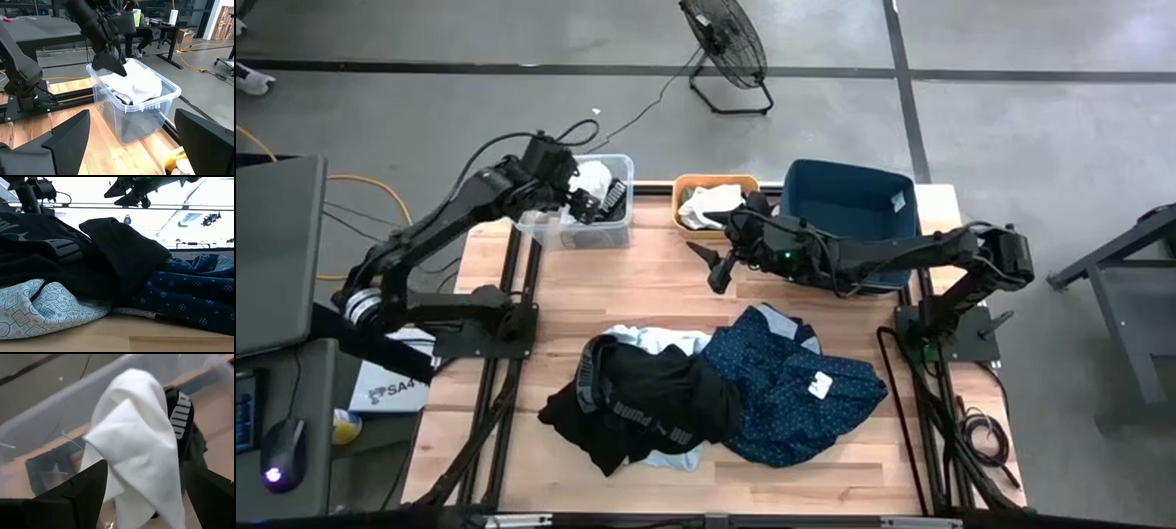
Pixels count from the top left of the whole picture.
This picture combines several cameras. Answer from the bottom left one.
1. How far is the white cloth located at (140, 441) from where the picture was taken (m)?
That's 0.12 meters.
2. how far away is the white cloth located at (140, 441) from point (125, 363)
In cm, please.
~10 centimeters
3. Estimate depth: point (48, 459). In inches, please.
Approximately 13 inches.
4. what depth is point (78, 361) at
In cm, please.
Roughly 149 centimeters from the viewpoint.
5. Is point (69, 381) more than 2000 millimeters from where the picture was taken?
No.
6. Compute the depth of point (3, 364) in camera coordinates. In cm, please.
Estimated at 174 centimeters.
